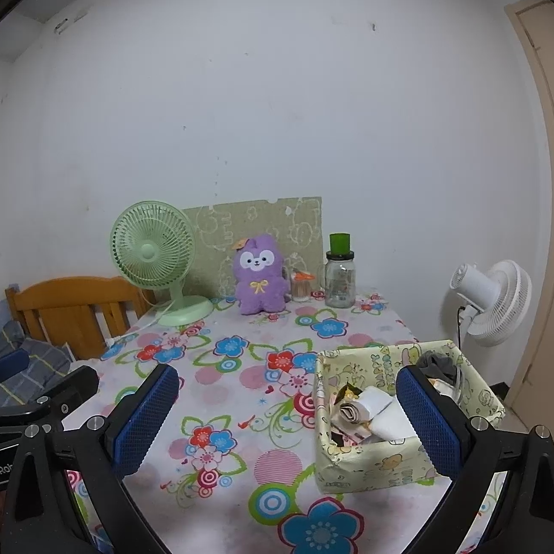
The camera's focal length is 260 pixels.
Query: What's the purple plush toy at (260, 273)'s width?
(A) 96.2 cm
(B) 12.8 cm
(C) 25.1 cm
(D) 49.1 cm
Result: (B)
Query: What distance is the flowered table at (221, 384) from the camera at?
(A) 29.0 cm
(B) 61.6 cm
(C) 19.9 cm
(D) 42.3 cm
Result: (D)
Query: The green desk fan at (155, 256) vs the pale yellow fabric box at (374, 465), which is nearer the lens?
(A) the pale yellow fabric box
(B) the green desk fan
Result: (A)
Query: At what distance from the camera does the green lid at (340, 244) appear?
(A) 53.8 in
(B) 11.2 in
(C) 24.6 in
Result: (C)
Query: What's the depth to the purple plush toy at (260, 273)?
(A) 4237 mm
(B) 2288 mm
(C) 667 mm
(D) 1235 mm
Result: (C)
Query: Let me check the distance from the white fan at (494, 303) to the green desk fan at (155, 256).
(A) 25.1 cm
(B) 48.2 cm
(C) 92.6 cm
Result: (C)
